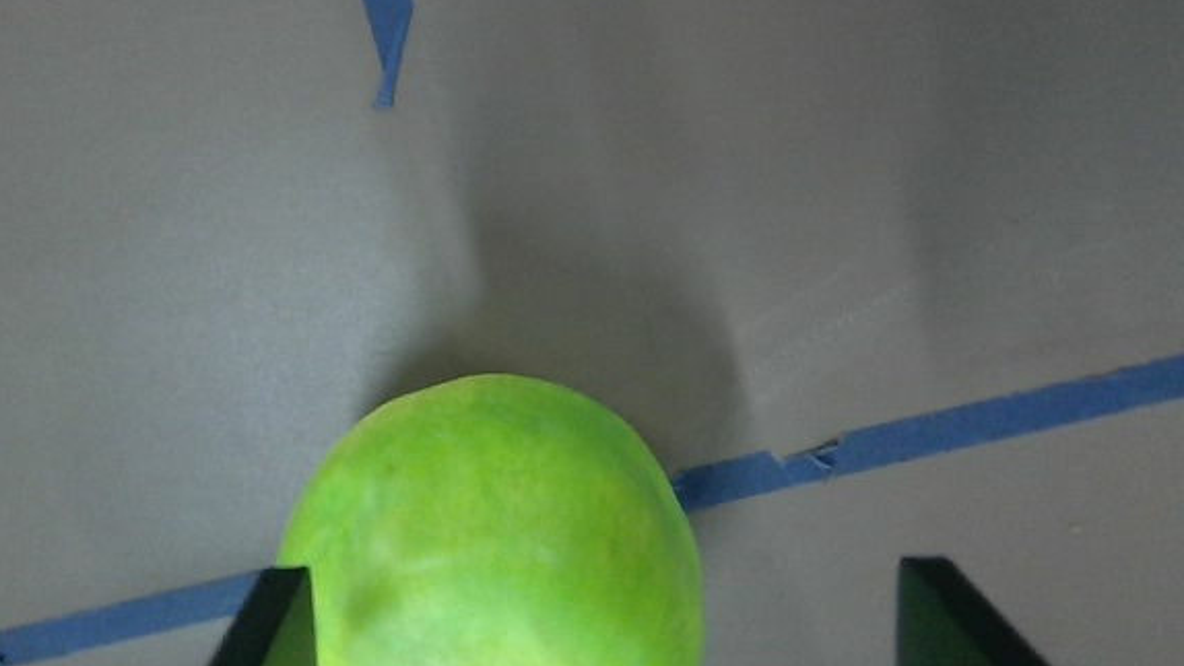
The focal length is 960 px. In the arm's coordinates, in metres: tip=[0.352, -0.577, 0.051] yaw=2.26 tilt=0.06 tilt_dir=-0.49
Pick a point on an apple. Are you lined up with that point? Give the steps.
Apple: at (496, 559)
Where the gripper would land: (598, 584)
Offset right in the image ≈ -0.016 m
Offset up in the image ≈ 0.009 m
Image right, in the arm's axes = (cos(yaw), sin(yaw)) = (cos(2.26), sin(2.26)) = (-0.636, 0.772)
Image up, in the arm's axes = (-sin(yaw), cos(yaw)) = (-0.772, -0.636)
Move = offset right × image right + offset up × image up = -0.016 × (-0.636, 0.772) + 0.009 × (-0.772, -0.636) = (0.003, -0.018) m
Target = tip + move = (0.352, -0.577) + (0.003, -0.018) = (0.355, -0.595) m
Distance to move = √(0.003² + (-0.018)²) = 0.018 m
Lined up (within 0.02 m)? 0.018 < 0.02, so yes
